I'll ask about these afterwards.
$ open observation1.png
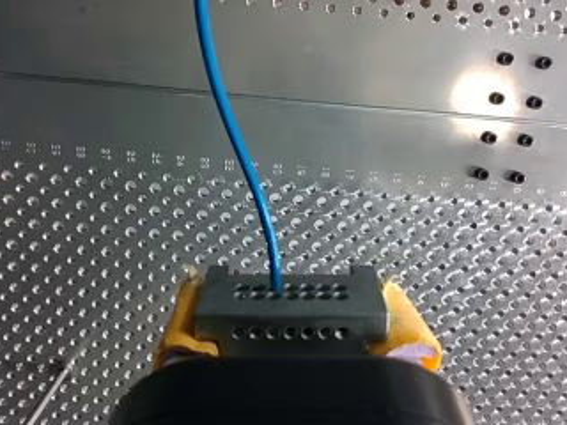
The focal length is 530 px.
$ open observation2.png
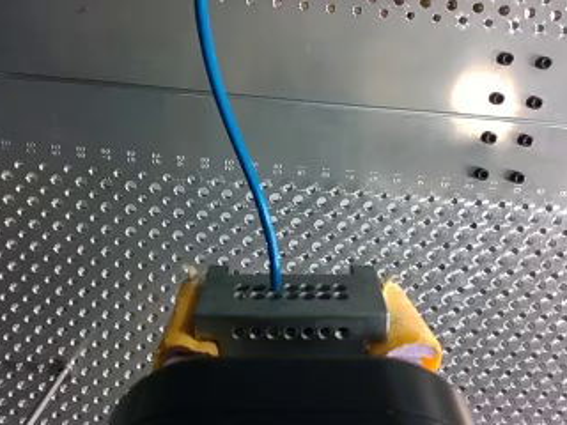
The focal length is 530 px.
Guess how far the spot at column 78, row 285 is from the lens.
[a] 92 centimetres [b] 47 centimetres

b

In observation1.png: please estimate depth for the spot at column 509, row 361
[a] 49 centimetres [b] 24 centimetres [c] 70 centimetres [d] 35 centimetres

a

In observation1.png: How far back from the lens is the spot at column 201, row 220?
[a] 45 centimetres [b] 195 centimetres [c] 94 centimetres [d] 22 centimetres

a

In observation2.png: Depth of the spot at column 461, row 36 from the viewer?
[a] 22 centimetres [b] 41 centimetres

b

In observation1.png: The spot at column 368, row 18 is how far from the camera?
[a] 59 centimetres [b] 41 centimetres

b

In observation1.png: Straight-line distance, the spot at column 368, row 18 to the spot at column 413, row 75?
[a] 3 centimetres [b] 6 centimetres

b

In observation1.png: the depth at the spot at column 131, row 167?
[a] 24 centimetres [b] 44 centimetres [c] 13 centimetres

b

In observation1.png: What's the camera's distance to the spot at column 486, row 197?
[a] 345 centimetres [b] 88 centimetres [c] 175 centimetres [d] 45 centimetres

d

